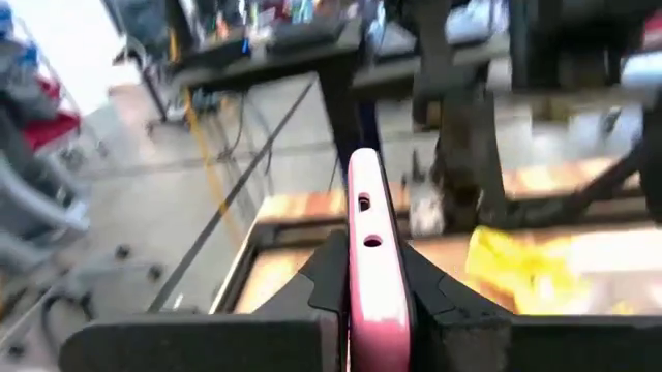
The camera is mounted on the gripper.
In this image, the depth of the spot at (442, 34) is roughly 491 mm.
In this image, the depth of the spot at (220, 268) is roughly 1708 mm.
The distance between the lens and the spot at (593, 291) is 401 mm.
